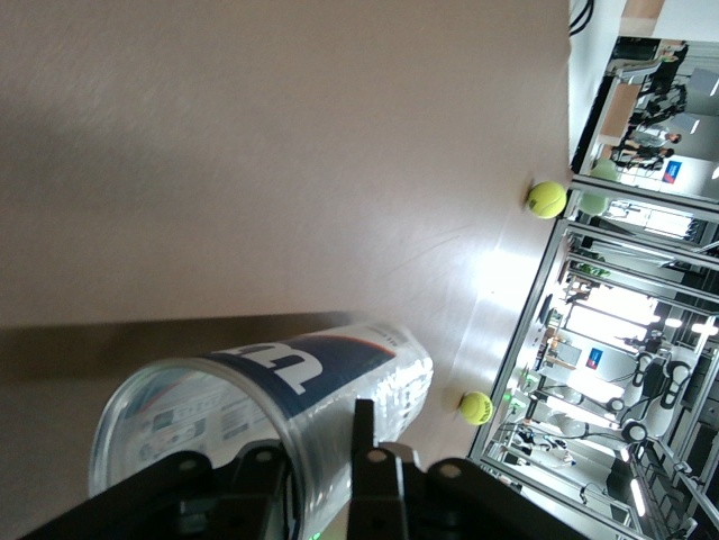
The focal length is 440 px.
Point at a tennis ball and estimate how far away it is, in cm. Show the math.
Location: (547, 196)
Endpoints: (533, 212), (561, 185)
Apparent size = √((561 - 533)² + (212 - 185)²) = 39 px
Actual size ≈ 6.5 cm
Distance = focal length · actual size / apparent size = 440 · 6.5 / 39 = 73.3 cm
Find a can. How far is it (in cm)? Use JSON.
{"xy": [290, 390], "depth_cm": 13.3}
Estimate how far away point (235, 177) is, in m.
0.177
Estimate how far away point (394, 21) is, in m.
0.240
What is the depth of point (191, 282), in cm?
17.6
